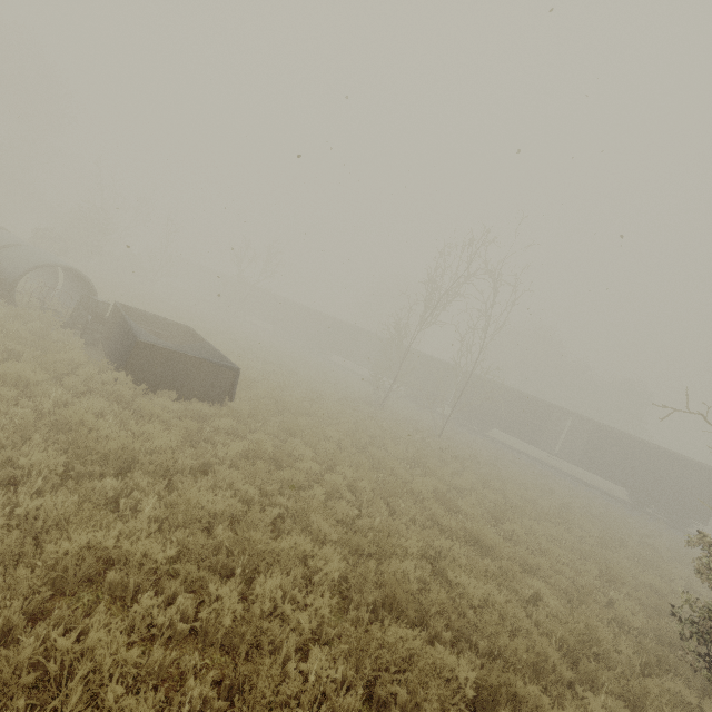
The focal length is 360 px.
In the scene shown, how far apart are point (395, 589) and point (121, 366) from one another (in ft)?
25.1

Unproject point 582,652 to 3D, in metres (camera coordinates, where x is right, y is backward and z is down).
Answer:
(3.58, -5.62, 4.68)

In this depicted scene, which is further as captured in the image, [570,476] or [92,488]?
[570,476]

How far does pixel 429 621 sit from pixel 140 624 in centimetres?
375

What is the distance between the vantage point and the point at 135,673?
2.90 metres

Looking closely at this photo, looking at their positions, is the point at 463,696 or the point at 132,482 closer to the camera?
the point at 463,696

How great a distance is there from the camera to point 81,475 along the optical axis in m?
5.37

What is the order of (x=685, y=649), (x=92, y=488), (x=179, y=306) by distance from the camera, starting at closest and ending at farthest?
(x=92, y=488)
(x=685, y=649)
(x=179, y=306)

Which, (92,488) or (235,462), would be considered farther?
(235,462)

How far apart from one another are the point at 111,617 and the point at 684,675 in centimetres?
905

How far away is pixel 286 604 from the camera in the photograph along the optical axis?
416cm

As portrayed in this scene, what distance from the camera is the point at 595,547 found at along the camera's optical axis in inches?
493

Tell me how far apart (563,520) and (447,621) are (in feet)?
35.9

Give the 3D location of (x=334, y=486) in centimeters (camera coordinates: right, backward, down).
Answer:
(-50, -827, 304)

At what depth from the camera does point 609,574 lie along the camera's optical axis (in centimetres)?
984

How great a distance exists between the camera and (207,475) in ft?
23.2

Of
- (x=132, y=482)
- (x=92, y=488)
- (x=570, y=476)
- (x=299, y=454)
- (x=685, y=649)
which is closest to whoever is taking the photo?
(x=92, y=488)

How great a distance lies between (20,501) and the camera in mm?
4191

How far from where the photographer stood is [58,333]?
10492mm

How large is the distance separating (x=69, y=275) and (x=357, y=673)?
17.8 metres

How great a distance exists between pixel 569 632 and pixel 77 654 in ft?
23.0

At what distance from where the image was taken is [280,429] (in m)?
11.1

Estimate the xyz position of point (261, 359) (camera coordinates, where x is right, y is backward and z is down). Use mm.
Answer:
(-5694, -21562, 236)
